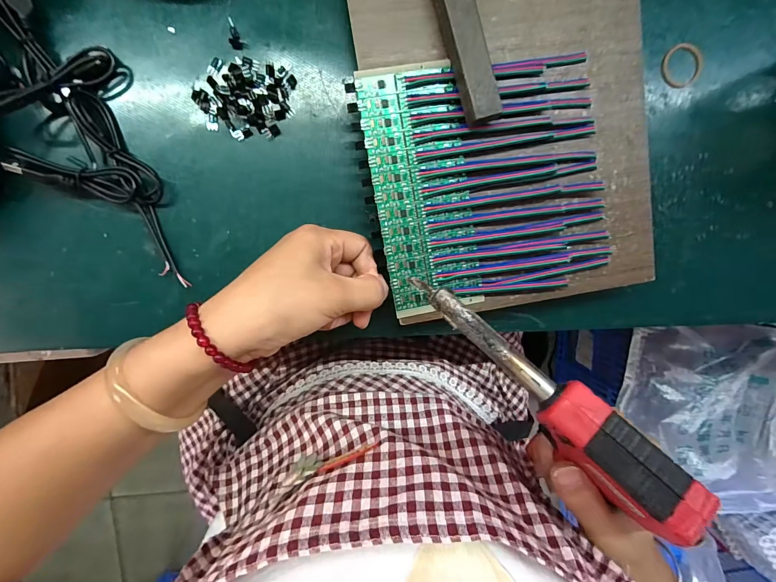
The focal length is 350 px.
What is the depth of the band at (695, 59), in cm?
28.4
